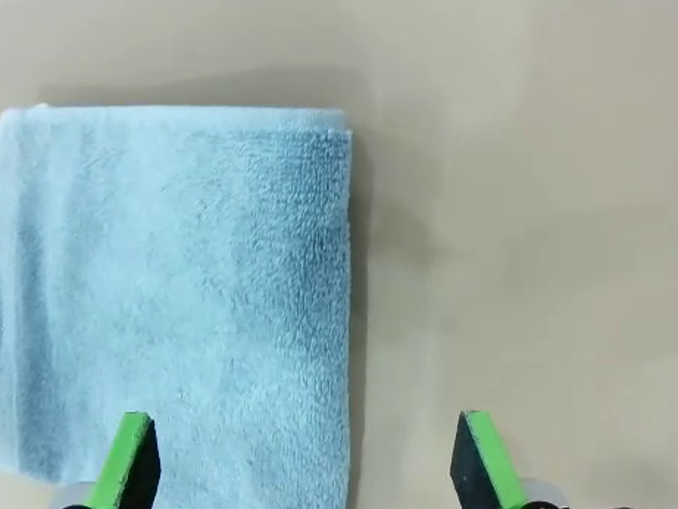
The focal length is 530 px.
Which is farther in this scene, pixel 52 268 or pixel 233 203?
pixel 52 268

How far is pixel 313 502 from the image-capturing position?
0.197 metres

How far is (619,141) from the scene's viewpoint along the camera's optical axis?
15.4 centimetres

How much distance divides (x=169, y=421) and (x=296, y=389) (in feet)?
0.231

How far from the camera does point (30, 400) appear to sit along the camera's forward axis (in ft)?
0.780

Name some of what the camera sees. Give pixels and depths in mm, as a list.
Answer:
- towel [168, 309]: 212 mm

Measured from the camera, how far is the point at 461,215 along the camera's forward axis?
0.175 m

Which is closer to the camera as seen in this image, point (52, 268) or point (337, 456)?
point (337, 456)

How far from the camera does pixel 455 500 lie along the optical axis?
0.645 feet

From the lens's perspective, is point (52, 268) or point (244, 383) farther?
point (52, 268)

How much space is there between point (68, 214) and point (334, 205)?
0.431 ft

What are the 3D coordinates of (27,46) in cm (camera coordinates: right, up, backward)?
(-15.1, 10.6, -21.9)

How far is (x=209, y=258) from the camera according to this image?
0.641 ft

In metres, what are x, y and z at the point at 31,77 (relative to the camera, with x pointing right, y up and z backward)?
(-0.148, 0.089, -0.221)

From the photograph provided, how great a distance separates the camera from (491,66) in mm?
162

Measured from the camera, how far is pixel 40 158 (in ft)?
0.726

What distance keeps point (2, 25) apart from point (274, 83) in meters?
0.165

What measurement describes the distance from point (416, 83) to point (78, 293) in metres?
0.175
